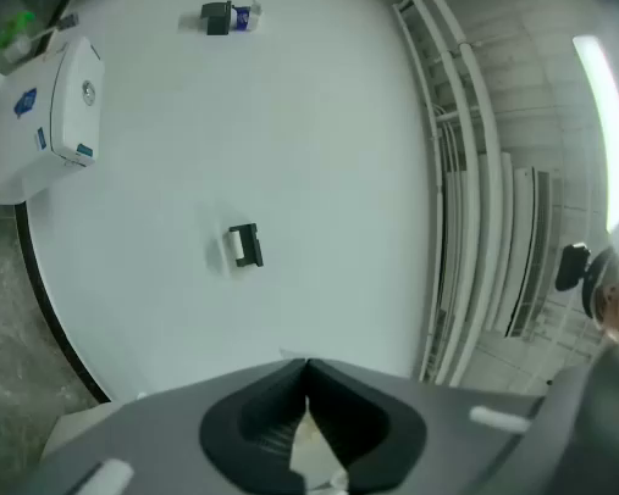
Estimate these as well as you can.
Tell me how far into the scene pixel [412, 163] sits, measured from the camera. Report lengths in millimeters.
Roughly 1173 millimeters
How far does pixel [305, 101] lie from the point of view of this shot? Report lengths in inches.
Roughly 32.1 inches
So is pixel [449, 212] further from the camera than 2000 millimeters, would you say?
No
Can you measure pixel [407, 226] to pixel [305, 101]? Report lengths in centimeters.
Roughly 97.2 centimeters
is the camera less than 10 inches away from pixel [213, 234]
No
